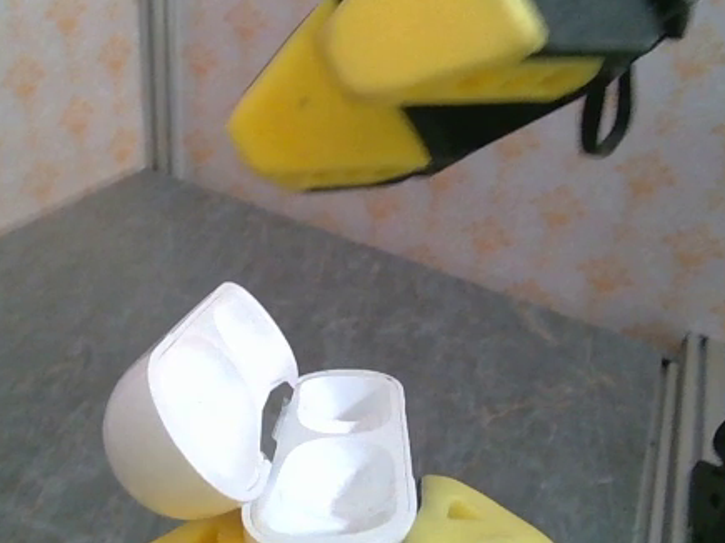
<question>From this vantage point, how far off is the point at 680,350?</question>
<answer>Roughly 74.9 centimetres</answer>
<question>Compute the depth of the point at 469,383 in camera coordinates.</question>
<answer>Roughly 62.3 centimetres</answer>
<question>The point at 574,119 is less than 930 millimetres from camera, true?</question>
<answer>Yes</answer>
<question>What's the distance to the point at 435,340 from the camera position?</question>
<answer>Roughly 67.5 centimetres</answer>
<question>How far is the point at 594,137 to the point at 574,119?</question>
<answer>Roughly 50.8 centimetres</answer>
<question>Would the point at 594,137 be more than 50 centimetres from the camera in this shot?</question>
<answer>No</answer>
